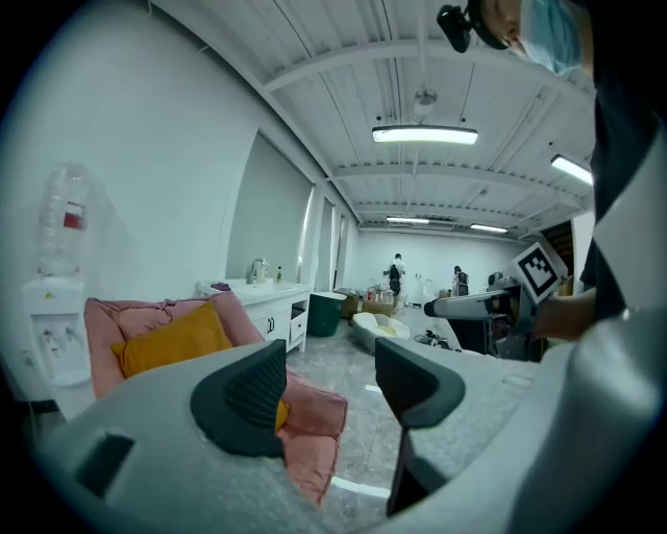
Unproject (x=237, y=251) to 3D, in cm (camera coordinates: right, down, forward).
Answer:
(-102.0, -12.2, 149.7)

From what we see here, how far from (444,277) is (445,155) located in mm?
3607

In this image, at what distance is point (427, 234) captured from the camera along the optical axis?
14.548 feet

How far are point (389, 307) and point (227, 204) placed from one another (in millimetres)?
3006

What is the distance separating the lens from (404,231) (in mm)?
4608

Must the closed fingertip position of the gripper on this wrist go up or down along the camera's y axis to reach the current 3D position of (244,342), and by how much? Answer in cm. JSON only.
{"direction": "down", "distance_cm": 27.9}

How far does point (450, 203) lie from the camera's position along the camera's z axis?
3357mm

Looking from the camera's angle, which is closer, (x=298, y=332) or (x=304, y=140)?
(x=298, y=332)

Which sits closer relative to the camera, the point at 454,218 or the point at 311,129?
the point at 311,129

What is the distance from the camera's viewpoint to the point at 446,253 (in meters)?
4.25

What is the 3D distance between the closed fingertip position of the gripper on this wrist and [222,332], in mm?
565

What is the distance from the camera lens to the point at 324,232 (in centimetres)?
345.0

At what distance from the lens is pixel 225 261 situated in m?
1.24

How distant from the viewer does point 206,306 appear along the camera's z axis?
0.49 m

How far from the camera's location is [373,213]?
4443 mm

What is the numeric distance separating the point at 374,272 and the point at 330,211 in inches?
96.56

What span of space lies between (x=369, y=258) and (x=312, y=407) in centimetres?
479.3

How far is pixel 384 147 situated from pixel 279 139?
153.4cm

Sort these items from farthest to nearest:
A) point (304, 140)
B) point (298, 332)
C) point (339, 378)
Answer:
point (304, 140)
point (298, 332)
point (339, 378)

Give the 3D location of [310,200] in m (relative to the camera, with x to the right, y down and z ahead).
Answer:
(-0.452, -1.172, 2.801)

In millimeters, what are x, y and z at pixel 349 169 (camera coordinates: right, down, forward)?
(291, -1783, 2714)

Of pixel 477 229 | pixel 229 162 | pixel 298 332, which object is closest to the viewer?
pixel 229 162

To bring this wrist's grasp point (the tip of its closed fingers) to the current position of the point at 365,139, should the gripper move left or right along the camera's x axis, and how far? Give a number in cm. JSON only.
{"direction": "right", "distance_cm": 44.8}

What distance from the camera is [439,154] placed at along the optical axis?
6.232 ft

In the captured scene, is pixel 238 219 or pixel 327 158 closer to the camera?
pixel 238 219

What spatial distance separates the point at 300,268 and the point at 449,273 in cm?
440.4

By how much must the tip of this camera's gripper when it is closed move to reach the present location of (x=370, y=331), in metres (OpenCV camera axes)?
(0.464, 0.830, 1.816)
